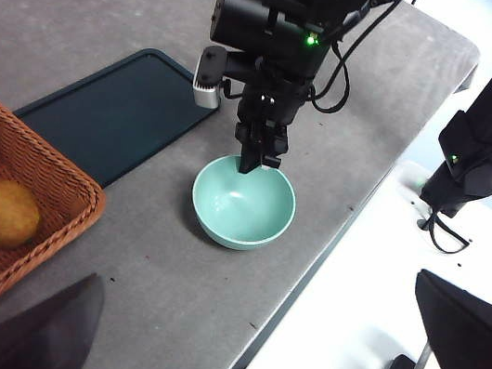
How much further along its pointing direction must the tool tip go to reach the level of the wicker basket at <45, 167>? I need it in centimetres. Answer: 33.0
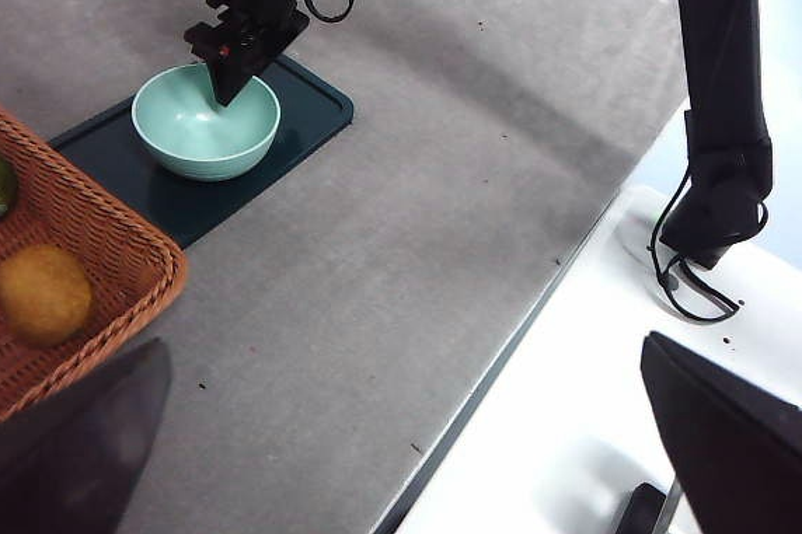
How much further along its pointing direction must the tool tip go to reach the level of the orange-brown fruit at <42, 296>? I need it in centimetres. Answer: 26.5
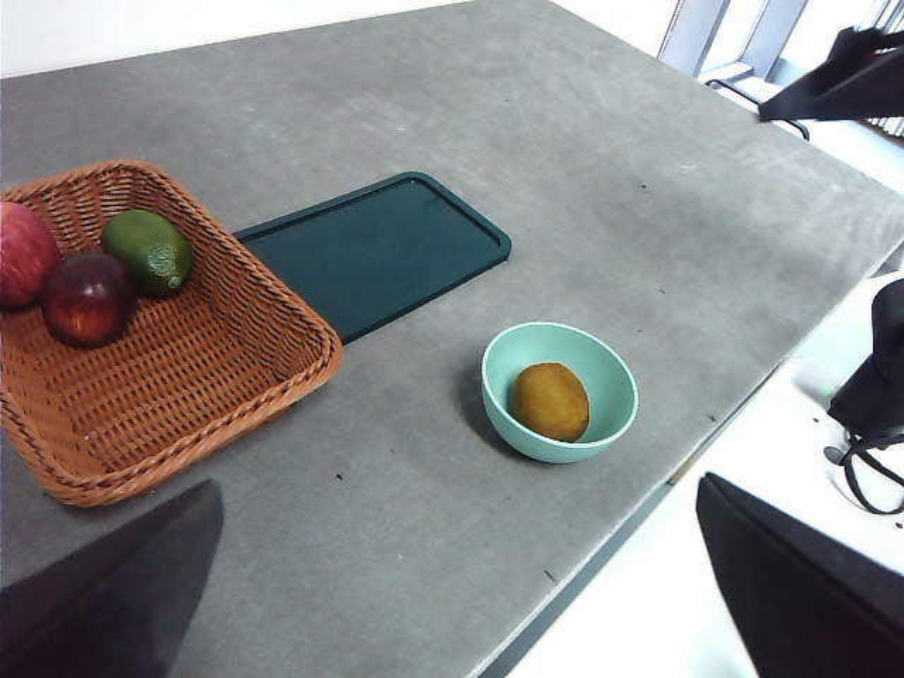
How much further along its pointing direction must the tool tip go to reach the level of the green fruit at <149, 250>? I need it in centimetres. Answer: 37.1
